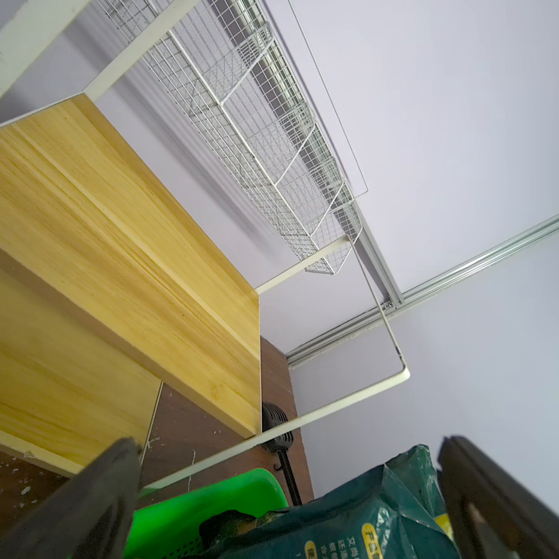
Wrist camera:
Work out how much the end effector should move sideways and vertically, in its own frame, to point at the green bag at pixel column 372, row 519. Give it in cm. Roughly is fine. 6 centimeters to the right / 15 centimeters down.
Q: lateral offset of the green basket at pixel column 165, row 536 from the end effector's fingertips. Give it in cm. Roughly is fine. 13 centimeters to the left.
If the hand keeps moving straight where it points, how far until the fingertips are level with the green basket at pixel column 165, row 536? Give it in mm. 117 millimeters.
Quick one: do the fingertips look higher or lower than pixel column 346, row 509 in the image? Higher.
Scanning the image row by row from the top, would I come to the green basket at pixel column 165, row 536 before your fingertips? No.
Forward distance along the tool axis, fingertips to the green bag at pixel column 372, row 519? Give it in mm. 62 millimeters.
